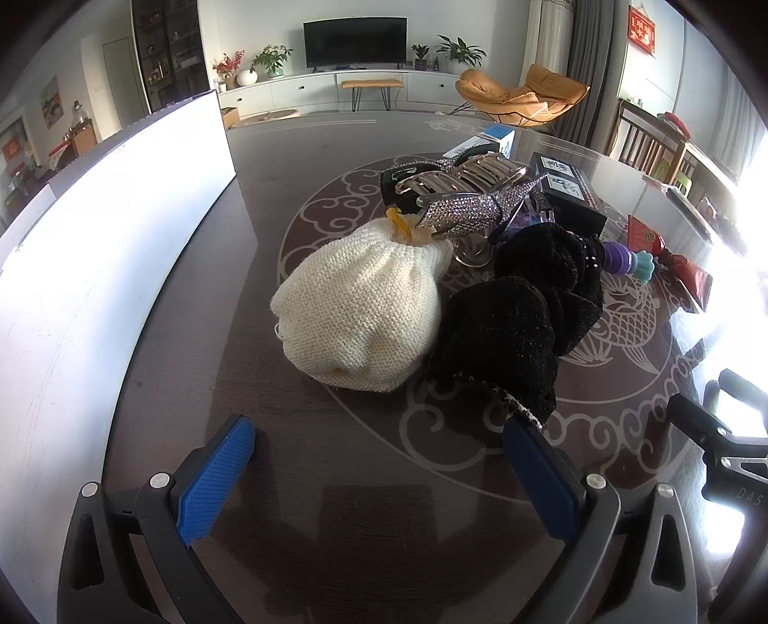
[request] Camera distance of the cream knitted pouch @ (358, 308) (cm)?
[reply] That's 10 centimeters.
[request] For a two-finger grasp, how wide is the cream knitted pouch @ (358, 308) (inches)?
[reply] Around 2 inches, I'd say.
